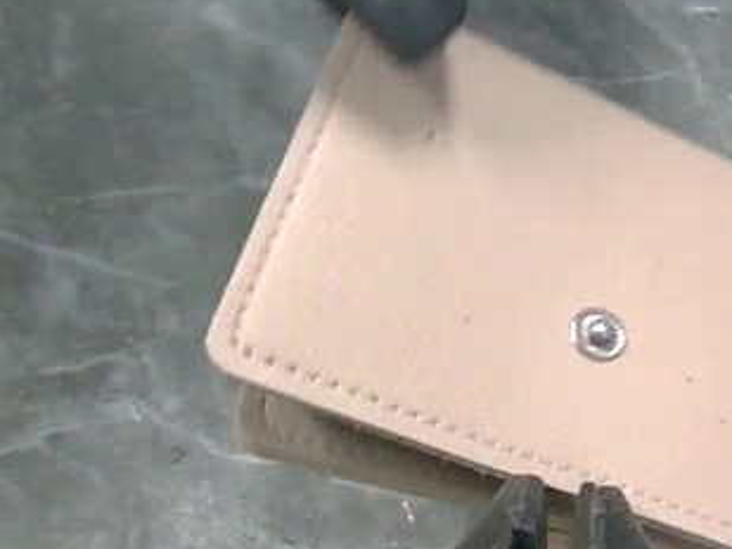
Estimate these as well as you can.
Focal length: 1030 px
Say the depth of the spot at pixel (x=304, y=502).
20.9 cm
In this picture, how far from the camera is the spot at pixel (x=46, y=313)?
24.6 cm
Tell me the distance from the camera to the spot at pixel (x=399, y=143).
16.1 cm
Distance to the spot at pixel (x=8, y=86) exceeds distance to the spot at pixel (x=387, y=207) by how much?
12.4 cm
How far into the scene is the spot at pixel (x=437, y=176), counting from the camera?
16.1 cm
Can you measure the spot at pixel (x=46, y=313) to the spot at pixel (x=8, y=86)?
6.6 cm
